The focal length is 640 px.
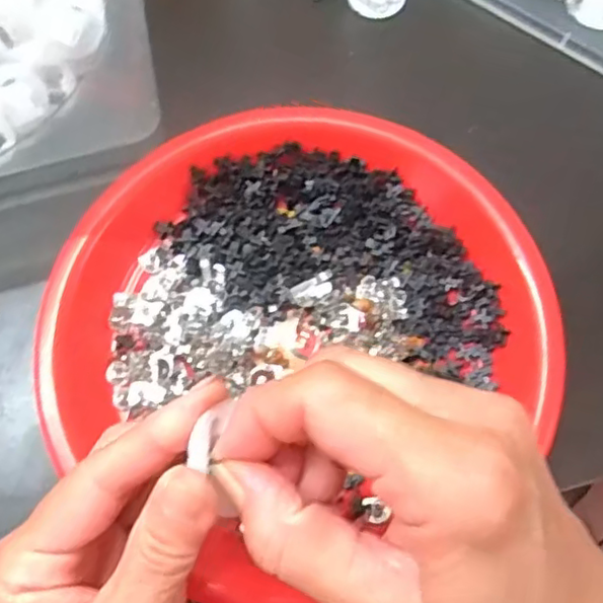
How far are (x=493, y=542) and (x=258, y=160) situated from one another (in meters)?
0.233

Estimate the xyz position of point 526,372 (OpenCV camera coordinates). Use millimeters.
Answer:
(102, 32, 289)

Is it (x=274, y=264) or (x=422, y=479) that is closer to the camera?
(x=422, y=479)

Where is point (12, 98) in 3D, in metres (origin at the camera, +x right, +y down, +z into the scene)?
(-0.146, -0.102, 0.324)

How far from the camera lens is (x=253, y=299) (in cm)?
30.9

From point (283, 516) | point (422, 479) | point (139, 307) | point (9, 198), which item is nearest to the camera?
point (422, 479)

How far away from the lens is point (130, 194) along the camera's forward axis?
1.050 ft

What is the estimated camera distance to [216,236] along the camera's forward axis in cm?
32.2

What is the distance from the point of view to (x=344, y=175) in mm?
329

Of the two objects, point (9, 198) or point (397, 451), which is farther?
point (9, 198)

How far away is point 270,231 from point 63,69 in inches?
5.85

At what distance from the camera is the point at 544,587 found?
0.151 m

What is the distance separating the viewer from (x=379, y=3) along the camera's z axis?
0.370 meters

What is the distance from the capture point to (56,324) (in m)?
0.297

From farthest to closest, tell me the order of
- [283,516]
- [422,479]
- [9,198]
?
[9,198], [283,516], [422,479]

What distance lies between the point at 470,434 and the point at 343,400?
3.1cm

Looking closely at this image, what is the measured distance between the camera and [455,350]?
0.305 m

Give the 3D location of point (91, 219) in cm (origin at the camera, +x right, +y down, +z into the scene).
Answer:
(-10.3, -4.0, 31.5)

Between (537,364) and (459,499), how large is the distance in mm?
161

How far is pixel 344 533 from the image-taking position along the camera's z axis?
17.0 cm

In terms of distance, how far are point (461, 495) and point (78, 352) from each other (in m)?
0.210

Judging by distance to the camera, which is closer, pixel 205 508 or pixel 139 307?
pixel 205 508

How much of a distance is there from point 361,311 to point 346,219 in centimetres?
4.8
